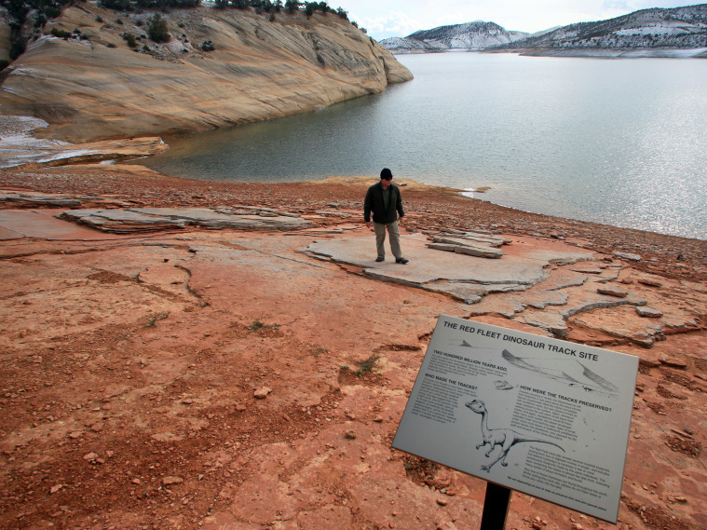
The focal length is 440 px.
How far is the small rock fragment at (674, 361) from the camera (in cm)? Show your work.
Edge pixels: (658, 358), (686, 364)
True size ~ 36.7 cm
Size in pixels = sqrt((686 - 658)**2 + (364 - 358)**2) = 29 px
Depth = focal length * true size / size in pixels = 440 * 36.7 / 29 = 556.8 cm
